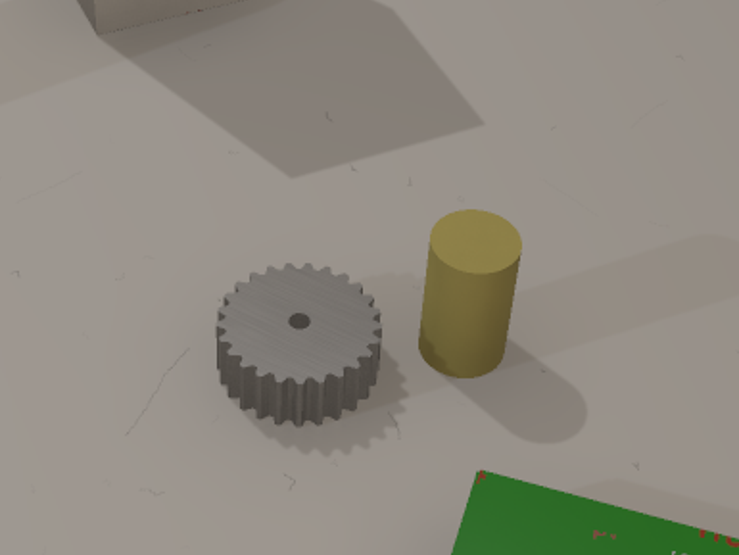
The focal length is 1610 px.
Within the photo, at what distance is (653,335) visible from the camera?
0.540 m

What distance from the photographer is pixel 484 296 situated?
0.495 metres

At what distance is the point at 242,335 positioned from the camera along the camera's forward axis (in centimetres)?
50.2

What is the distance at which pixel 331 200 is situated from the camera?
1.895 feet

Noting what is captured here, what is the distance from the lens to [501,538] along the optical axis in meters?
0.448
